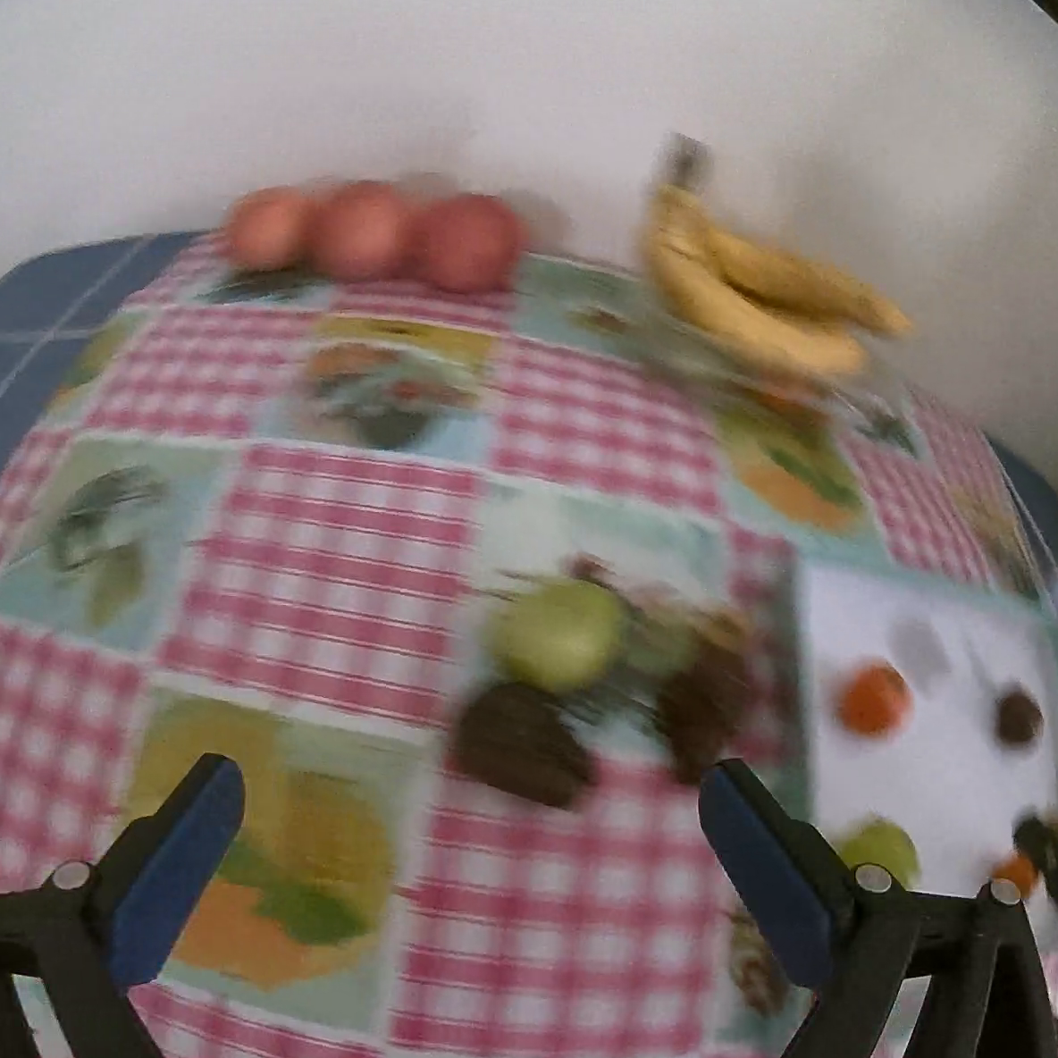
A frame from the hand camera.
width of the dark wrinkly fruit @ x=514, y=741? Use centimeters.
Roughly 3.6 cm.

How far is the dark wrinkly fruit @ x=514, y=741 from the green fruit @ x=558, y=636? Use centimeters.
Roughly 4.0 cm.

